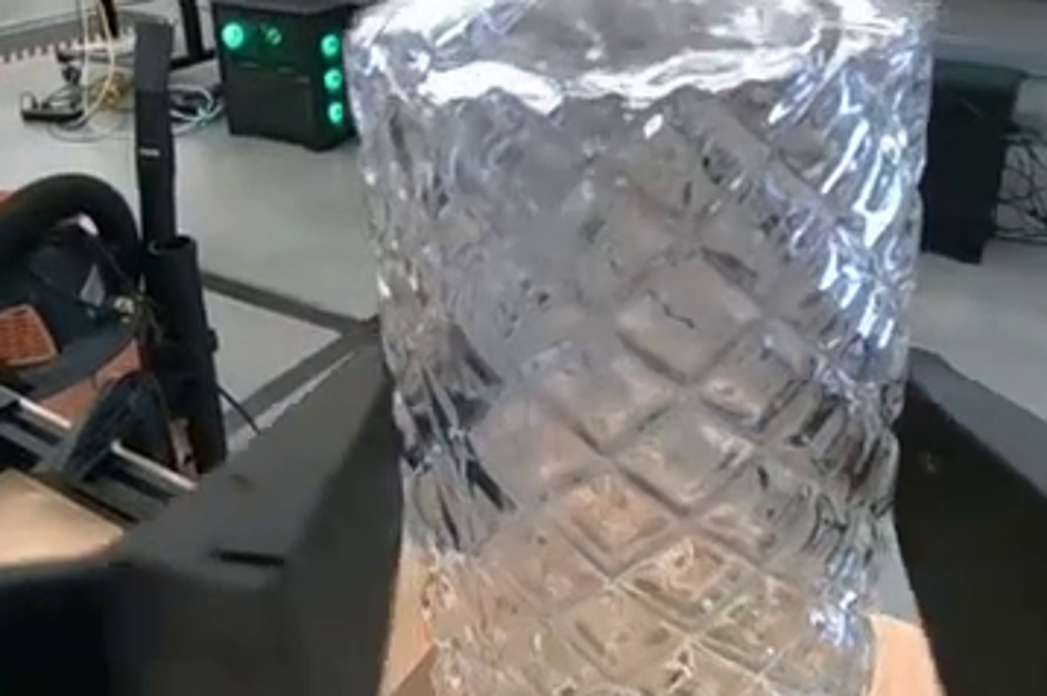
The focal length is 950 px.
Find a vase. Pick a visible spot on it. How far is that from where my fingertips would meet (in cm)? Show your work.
Where the fingertips would meet: pixel (666, 408), depth: about 10.9 cm
Vase: pixel (639, 92), depth: about 6.9 cm
Forward = object depth - fingertip depth = 6.9 - 10.9 = -4.0 cm
Right of the fingertips: about -0.6 cm
Down from the fingertips: about -3.0 cm
Straight-line distance = sqrt(forward^2 + right^2 + down^2) = sqrt((-4.0)^2 + (-0.6)^2 + (-3.0)^2) = 5.0 cm
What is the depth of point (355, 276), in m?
2.515
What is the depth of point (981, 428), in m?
0.081
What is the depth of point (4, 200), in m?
1.285
